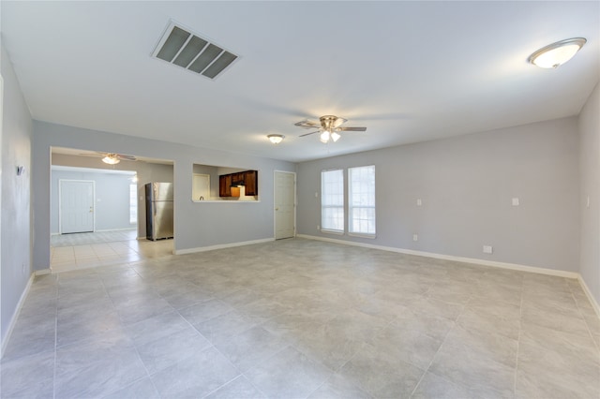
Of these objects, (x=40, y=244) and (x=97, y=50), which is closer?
(x=97, y=50)

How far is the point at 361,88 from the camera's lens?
2.80 meters

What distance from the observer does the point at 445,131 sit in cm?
457

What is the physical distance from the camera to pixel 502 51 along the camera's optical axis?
2113 millimetres

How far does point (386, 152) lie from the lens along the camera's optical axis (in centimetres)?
595

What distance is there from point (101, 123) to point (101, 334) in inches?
135

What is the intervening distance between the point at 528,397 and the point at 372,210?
4869 millimetres

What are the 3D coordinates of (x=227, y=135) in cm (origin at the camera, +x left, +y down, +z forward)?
(140, -123, 482)

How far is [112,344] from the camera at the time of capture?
2090 millimetres

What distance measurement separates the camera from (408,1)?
1.59 metres

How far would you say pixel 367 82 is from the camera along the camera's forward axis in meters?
2.67

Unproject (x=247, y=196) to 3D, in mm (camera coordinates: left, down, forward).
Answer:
(1726, -107, 8172)

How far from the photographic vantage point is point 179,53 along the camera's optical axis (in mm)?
2162

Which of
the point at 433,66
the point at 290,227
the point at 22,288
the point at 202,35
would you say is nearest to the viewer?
the point at 202,35

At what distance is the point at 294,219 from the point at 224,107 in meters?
5.20

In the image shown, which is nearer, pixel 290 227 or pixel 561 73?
pixel 561 73

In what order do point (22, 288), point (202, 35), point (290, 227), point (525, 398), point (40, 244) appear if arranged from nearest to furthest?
1. point (525, 398)
2. point (202, 35)
3. point (22, 288)
4. point (40, 244)
5. point (290, 227)

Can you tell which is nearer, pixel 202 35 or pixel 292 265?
pixel 202 35

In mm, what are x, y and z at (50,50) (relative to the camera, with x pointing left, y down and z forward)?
(2118, -1268, 2127)

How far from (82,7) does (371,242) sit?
6050 millimetres

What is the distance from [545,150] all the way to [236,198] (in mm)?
7774

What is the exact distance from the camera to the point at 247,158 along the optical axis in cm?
681

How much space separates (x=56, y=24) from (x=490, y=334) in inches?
168
